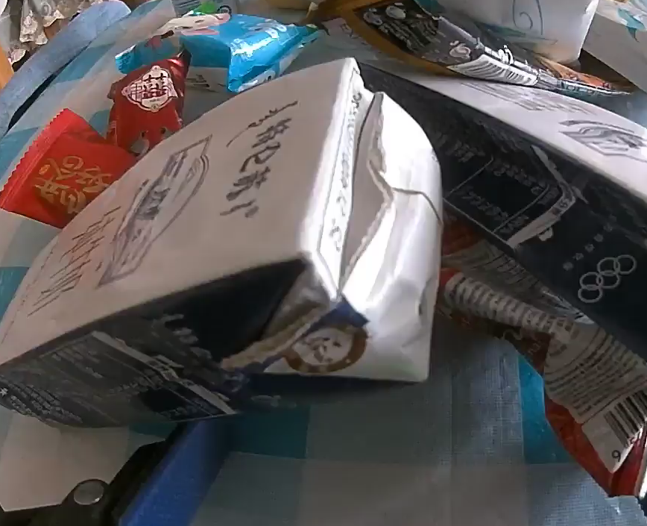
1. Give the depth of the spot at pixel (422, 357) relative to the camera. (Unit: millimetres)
approximately 66 millimetres
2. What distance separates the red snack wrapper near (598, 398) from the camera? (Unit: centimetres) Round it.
approximately 7 centimetres
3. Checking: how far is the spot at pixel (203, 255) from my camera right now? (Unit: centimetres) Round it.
approximately 6 centimetres
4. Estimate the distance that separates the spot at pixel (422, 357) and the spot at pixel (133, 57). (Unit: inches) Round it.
approximately 9 inches
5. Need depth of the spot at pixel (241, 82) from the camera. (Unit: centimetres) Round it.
approximately 20 centimetres
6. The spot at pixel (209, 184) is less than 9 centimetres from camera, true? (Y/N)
Y
